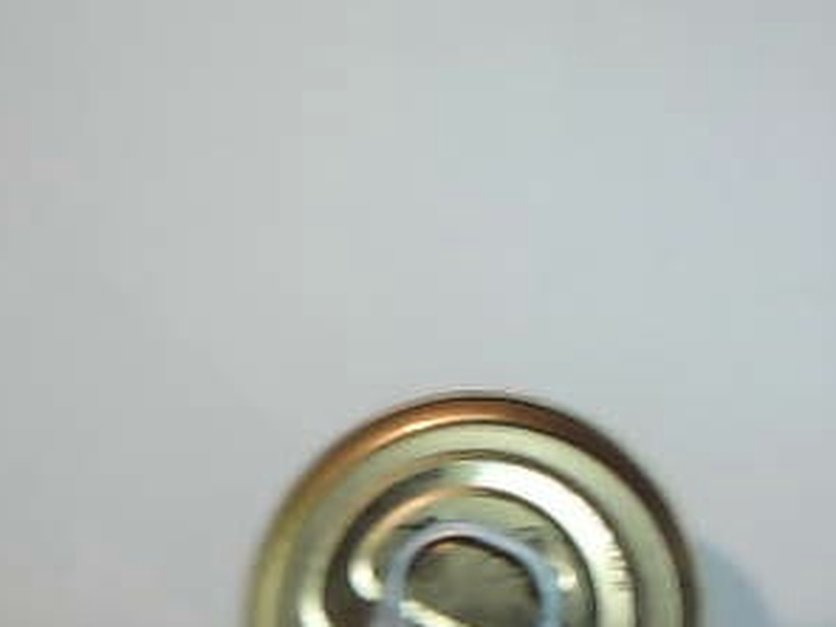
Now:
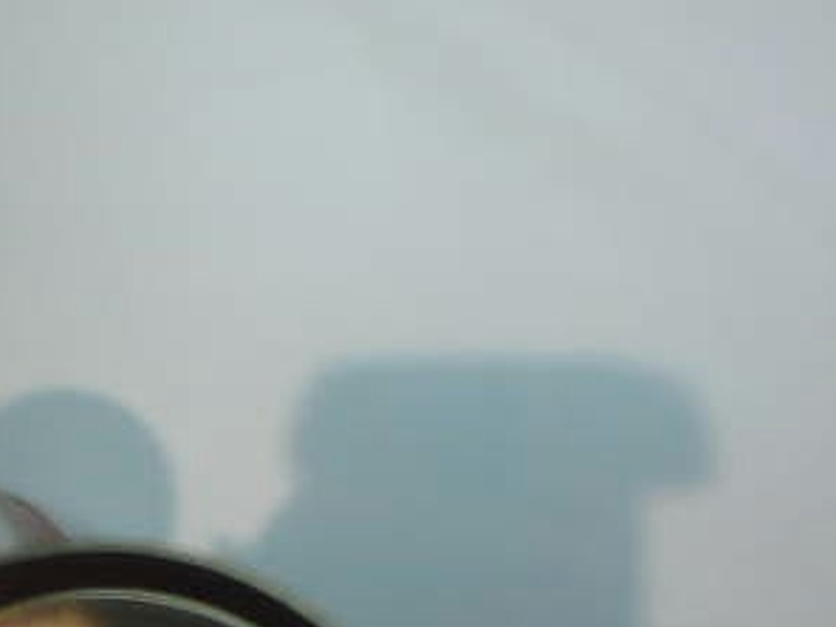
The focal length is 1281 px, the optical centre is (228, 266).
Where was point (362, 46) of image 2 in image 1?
out of view
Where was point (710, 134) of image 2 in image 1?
out of view
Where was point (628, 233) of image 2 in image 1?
out of view
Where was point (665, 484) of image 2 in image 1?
out of view
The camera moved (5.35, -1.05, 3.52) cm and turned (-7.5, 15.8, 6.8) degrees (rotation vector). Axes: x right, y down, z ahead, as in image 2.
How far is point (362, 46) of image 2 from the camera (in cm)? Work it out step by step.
Same point in image 1: out of view, so can't triangulate
Depth ~ 32.5 cm
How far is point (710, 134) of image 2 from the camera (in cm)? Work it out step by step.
Same point in image 1: out of view, so can't triangulate
Depth ~ 30.4 cm
